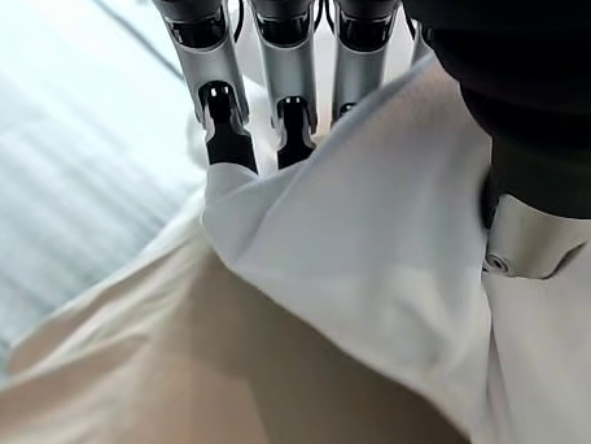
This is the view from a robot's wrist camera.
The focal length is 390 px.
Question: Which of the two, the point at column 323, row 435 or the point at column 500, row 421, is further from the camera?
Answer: point at column 323, row 435

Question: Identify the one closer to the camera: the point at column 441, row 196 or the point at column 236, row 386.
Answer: point at column 441, row 196

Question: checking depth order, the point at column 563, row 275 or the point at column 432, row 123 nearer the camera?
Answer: point at column 432, row 123

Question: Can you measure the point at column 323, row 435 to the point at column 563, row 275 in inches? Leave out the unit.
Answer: 4

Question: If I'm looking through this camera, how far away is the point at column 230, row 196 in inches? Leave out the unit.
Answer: 6

